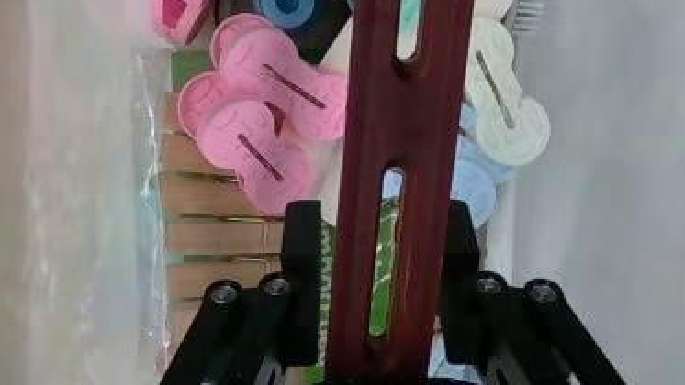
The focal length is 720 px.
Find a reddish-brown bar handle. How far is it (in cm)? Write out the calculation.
Location: (410, 118)
Edge pixels: (353, 37), (466, 49)
Size in the image = sqrt((466 - 353)**2 + (49 - 37)**2) = 114 px
Real size ~ 1.8 cm
Depth = focal length * real size / size in the image = 720 * 1.8 / 114 = 11.4 cm
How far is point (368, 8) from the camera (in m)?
0.113
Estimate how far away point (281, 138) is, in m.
0.221
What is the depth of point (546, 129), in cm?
22.7
